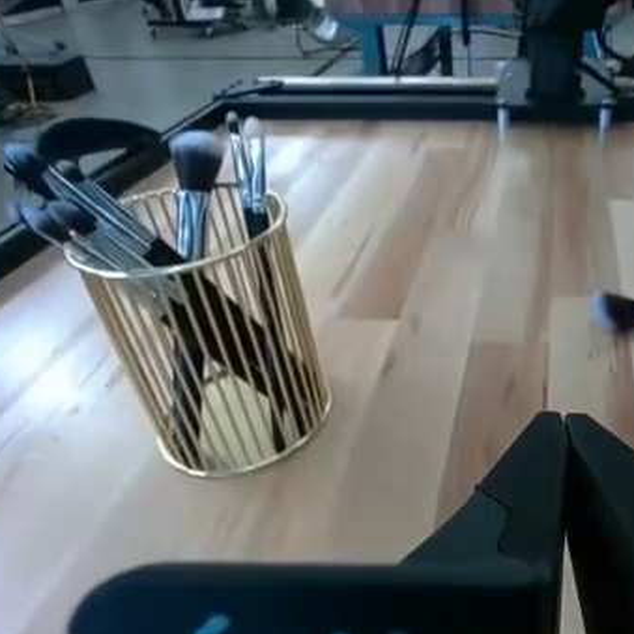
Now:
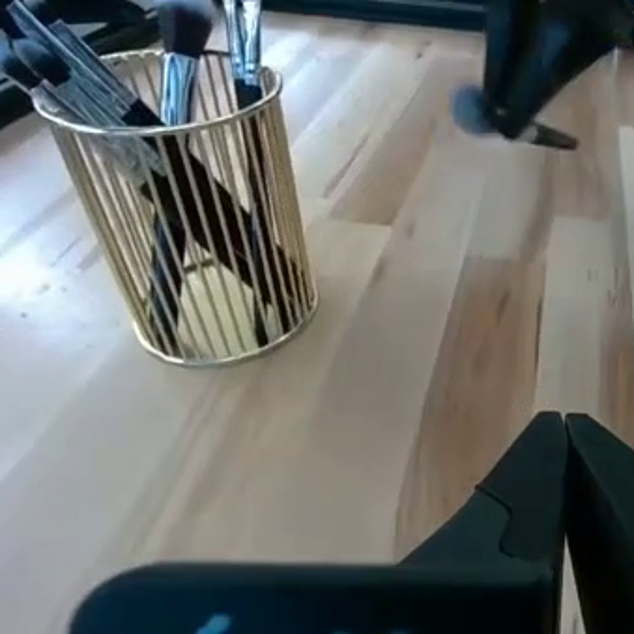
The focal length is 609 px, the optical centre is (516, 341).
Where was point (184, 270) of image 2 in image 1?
[203, 386]
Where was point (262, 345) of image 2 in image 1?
[280, 451]
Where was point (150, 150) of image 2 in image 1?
[168, 281]
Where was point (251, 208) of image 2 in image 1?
[263, 322]
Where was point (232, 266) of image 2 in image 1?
[247, 377]
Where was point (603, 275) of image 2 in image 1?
[603, 351]
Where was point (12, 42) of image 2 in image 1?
[46, 203]
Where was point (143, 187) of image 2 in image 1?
[163, 317]
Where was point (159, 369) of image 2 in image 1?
[185, 482]
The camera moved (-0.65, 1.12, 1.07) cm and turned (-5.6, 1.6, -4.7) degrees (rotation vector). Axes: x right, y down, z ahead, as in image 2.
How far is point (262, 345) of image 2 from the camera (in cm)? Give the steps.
Match in image 1: (280, 451)
Lens distortion: small
With the camera's turn undone = (280, 451) rotated by (5.6, -1.6, 4.7) degrees = (257, 371)
Shift in y = 371 - 345 = 26 px
Pixels from centre = 371 - 341 = 30 px
Depth = (focal length * move down - pixels from centre * move ahead) / shift = (609 * 1.12 - 30 * 1.07) / 26 = (682.08 - 32.1) / 26 = 649.98 / 26 = 25.0 cm
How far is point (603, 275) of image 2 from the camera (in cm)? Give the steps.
Match in image 1: (603, 351)
Lens distortion: small
With the camera's turn undone = (603, 351) rotated by (5.6, -1.6, 4.7) degrees = (587, 298)
Shift in y = 298 - 275 = 23 px
Pixels from centre = 298 - 341 = -43 px
Depth = (focal length * move down - pixels from centre * move ahead) / shift = (609 * 1.12 - (-43) * 1.07) / 23 = (682.08 - (-46.01)) / 23 = 728.09 / 23 = 31.7 cm
